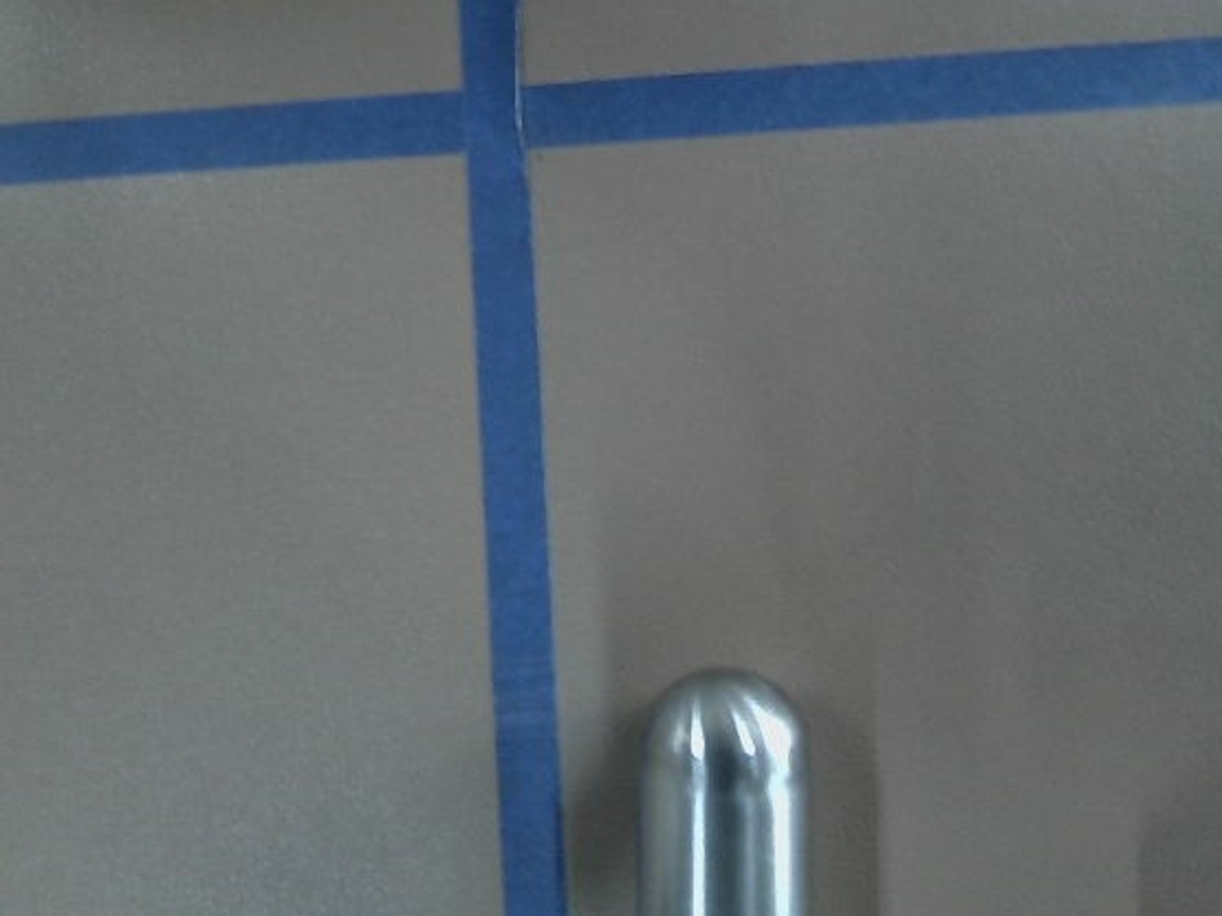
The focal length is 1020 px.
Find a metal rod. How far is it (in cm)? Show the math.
Pixel: (721, 881)
Endpoints: (641, 808), (804, 808)
Size in pixels = 804 - 641 = 163 px
Actual size ~ 2.3 cm
Depth = focal length * actual size / size in pixels = 1020 * 2.3 / 163 = 14.4 cm
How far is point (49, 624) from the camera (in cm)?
16.1
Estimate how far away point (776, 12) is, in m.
0.15
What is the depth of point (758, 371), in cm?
15.4
